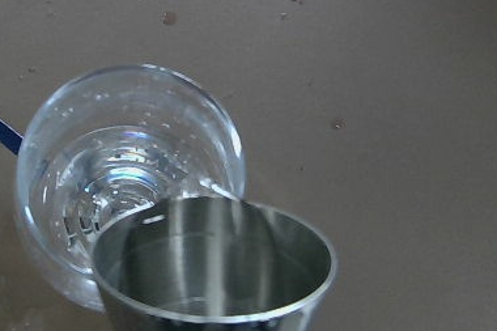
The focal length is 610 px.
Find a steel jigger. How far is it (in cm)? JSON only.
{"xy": [215, 284], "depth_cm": 18.4}
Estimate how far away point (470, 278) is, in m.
0.361
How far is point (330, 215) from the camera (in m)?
0.366
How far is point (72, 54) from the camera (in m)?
0.383
